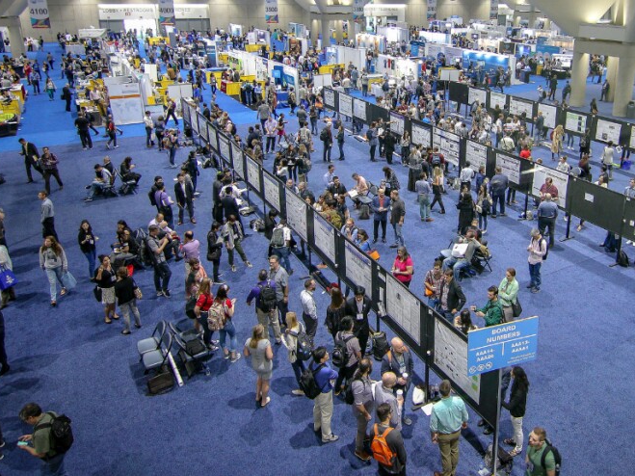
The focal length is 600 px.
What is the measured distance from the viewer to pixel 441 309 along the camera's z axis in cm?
1148

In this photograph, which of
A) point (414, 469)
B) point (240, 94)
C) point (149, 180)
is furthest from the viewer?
point (240, 94)

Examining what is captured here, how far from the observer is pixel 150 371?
10.5 m

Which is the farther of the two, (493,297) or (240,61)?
(240,61)

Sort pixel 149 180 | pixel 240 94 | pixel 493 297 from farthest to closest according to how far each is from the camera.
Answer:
pixel 240 94, pixel 149 180, pixel 493 297

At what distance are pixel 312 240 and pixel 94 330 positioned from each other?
5075 mm

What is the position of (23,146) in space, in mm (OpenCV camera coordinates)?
(-10759, -3333, 21548)

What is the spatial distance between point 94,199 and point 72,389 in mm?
11005

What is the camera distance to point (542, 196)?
15406 mm

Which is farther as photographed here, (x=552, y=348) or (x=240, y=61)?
(x=240, y=61)

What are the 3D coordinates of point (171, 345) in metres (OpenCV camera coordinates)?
(-2.56, 1.88, 10.34)

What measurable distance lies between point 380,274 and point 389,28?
54.9 metres

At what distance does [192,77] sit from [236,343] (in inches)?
1341

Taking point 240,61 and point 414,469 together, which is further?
point 240,61

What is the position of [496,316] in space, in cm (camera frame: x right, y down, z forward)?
(306, 134, 1026)

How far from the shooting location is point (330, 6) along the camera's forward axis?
58.4 meters

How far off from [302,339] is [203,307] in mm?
2234

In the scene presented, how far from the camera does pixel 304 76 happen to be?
41.1 meters

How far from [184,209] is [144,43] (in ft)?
152

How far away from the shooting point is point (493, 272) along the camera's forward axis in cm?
1431

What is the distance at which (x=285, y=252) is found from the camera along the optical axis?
13.5 m

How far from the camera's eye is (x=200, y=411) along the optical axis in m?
9.55

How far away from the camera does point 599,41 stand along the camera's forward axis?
32131 mm
